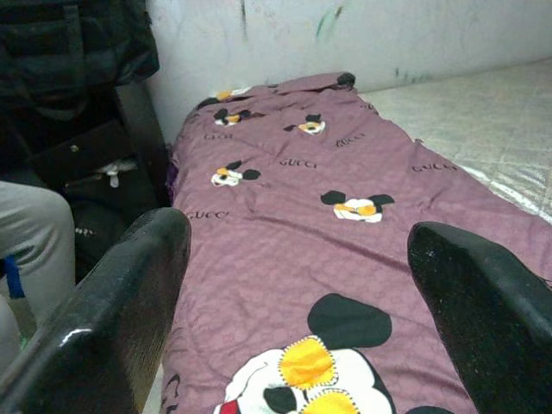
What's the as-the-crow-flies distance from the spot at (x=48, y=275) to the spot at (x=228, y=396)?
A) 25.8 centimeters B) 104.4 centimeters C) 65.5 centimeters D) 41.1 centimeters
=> C) 65.5 centimeters
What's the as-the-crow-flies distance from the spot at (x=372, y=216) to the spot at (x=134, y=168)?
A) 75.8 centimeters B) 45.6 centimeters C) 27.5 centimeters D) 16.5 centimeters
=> A) 75.8 centimeters
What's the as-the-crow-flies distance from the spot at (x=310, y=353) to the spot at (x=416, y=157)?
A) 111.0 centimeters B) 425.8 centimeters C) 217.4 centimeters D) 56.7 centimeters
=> D) 56.7 centimeters
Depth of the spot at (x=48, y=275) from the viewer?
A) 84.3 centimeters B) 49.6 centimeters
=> A) 84.3 centimeters
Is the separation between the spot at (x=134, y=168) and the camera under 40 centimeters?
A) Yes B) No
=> B) No
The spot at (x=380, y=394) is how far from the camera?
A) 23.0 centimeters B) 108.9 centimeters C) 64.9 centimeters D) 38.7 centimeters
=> D) 38.7 centimeters
